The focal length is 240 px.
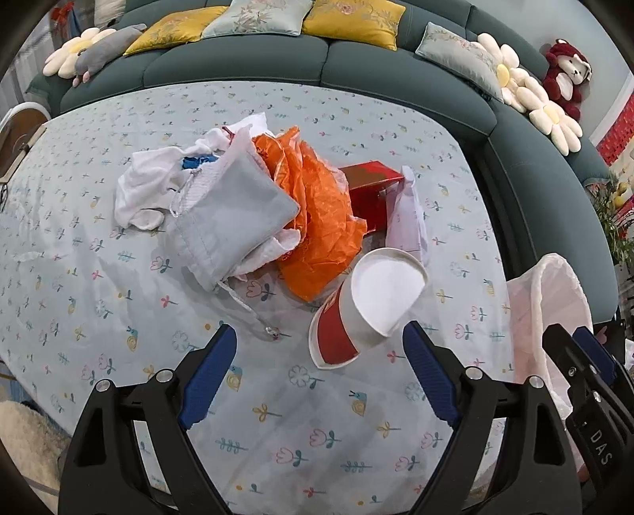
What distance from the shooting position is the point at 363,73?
0.62 m

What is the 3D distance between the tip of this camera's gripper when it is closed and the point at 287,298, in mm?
67

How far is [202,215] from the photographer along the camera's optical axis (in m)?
0.17

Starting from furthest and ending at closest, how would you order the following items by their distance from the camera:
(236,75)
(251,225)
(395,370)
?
(236,75)
(395,370)
(251,225)

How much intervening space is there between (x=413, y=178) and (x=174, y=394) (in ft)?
0.78

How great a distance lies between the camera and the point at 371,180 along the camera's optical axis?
0.671ft

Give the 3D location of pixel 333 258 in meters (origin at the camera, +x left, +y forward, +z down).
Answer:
(-0.011, 0.174, 0.000)

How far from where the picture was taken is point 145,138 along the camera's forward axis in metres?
0.26

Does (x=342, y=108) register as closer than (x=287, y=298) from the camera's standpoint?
No

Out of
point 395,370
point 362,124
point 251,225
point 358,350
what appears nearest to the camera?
point 358,350

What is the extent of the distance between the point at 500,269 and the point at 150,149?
0.48m

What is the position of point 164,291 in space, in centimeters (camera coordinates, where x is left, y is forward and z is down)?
(13.1, 17.8, 2.9)

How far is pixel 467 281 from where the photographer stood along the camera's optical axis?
0.23 meters

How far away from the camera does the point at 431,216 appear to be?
257mm

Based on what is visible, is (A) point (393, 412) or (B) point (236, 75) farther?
(B) point (236, 75)

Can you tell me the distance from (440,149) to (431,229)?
0.18 metres

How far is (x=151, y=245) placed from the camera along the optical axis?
19.5cm

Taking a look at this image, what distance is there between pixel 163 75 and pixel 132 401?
3.328 feet

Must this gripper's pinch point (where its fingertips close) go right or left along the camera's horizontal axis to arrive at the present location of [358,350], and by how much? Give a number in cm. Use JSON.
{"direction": "right", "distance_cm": 2.1}

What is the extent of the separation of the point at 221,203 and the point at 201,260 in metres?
0.05

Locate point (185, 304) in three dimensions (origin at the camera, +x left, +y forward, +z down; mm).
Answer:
(108, 177, 39)

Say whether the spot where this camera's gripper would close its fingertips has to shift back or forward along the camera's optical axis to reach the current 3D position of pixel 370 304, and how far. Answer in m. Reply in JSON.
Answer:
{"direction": "back", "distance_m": 0.019}

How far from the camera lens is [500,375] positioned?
18.1cm

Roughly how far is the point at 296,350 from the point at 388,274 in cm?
9.8

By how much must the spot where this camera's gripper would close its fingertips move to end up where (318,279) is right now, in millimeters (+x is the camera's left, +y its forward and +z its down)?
(-1, 51, -18)

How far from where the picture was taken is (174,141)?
262 millimetres

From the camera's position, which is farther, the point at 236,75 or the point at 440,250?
the point at 236,75
